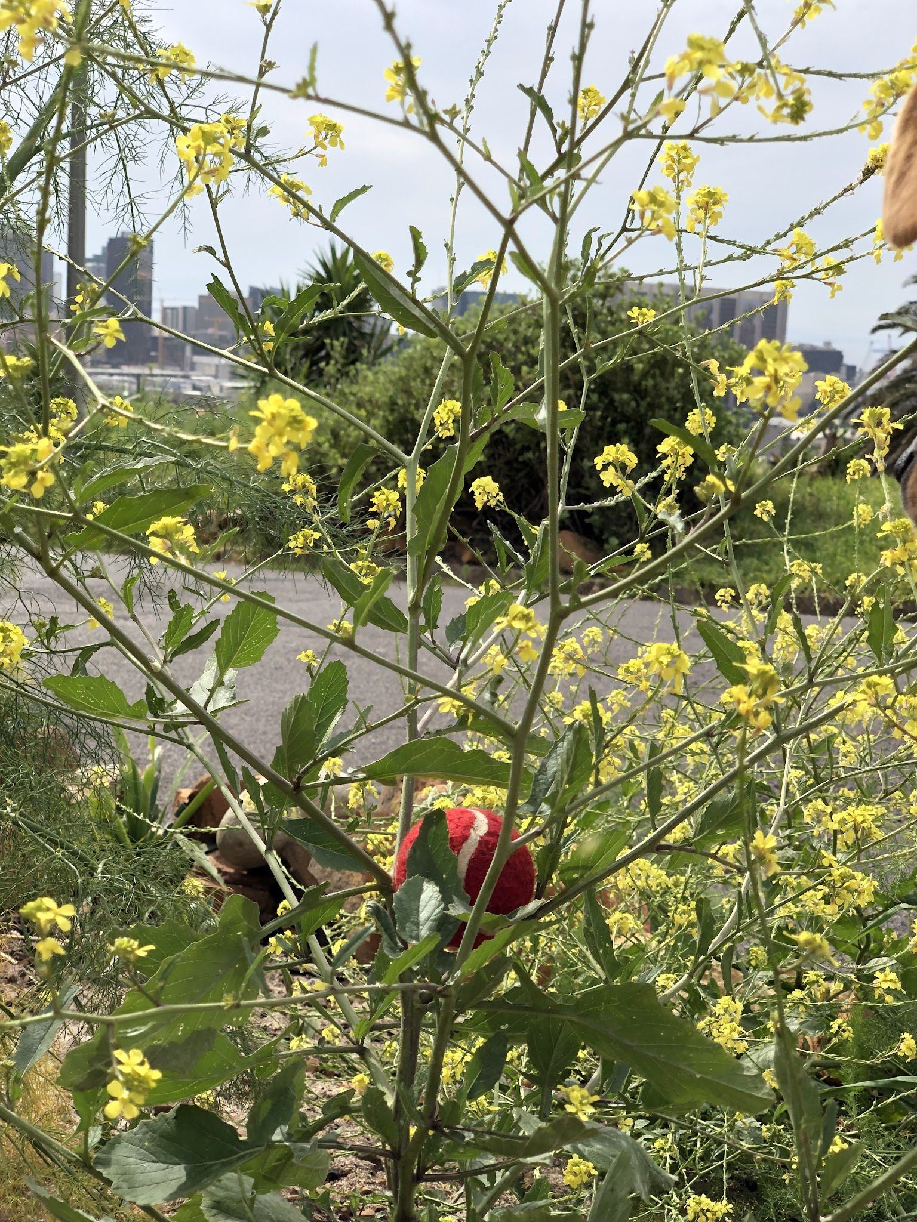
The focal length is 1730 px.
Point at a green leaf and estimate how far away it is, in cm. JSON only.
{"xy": [649, 1042], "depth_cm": 74.5}
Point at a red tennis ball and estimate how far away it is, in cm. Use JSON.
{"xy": [478, 860], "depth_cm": 85.2}
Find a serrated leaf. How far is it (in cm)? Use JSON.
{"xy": [170, 1155], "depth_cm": 75.7}
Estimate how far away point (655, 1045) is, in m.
0.743
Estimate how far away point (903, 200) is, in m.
0.610
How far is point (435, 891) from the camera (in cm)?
76.9
